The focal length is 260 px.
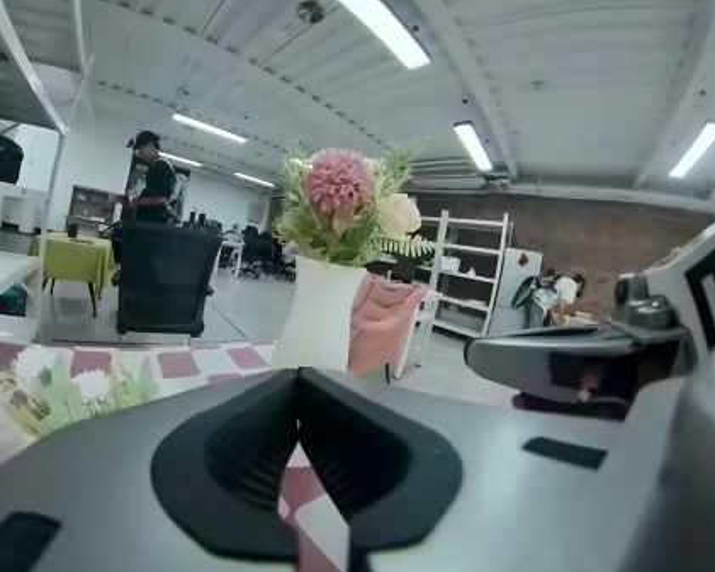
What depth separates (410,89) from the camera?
2365 mm

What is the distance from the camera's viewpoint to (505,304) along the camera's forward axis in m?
3.686

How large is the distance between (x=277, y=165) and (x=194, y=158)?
179.6 cm

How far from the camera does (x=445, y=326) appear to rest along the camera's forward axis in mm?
4402

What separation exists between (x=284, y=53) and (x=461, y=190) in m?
3.753

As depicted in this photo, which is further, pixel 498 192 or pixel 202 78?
pixel 498 192

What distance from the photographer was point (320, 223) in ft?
0.752

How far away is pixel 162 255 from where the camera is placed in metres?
0.978

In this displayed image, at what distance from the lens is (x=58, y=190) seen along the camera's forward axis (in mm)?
2216

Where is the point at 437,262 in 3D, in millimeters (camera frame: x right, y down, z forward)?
(1350, -379, 4369)

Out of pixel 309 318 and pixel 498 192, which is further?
pixel 498 192

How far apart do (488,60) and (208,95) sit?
135.45 inches

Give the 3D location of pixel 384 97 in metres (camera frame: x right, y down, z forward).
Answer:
(0.424, -2.189, 2.589)

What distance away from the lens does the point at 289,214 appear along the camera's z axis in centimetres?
24.1

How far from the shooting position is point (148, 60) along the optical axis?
161.5 centimetres

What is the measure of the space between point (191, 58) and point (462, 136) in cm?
320.3

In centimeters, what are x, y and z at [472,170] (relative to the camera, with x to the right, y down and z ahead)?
(198.4, -182.7, 396.4)

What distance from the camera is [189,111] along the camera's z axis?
2994mm

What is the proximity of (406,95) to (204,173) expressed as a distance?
166.05 inches

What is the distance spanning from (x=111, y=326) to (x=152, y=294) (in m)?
1.189

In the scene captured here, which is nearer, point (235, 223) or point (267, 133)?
point (267, 133)

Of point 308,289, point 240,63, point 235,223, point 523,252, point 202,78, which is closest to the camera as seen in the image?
point 308,289

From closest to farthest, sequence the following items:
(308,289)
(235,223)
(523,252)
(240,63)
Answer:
(308,289), (240,63), (523,252), (235,223)
